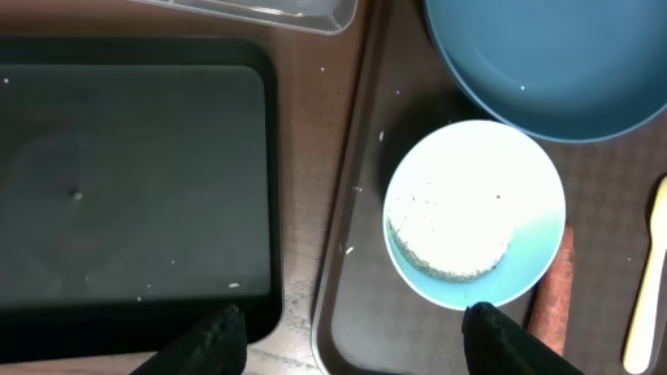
Operator: Compare the depth of the spot at 505,361 and the spot at 592,344. Which is farther?
Robot: the spot at 592,344
Operator: If I'm looking through this camera, how far away is the spot at 620,144? Roughly is fine.
Robot: Looks like 312 millimetres.
Operator: How far does the spot at 232,210 lie from the point of view of this shot? Roughly is fine.
Robot: Roughly 291 millimetres from the viewpoint.
Operator: Distance between the spot at 427,101 and the spot at 320,287 please
Roughly is fine.
Robot: It comes to 151 millimetres.
Operator: The spot at 505,361 to the spot at 633,155, how far? Roughly is fine.
Robot: 320 millimetres or so.
Operator: How far away from the viewer does the spot at 320,287 sit? Roughly is fine.
Robot: Approximately 299 millimetres.
Operator: Depth reading at the spot at 427,101? Roughly is fine.
Robot: The depth is 296 millimetres.
Operator: Distance between the spot at 232,210 and the spot at 620,144 please
Roughly is fine.
Robot: roughly 294 millimetres
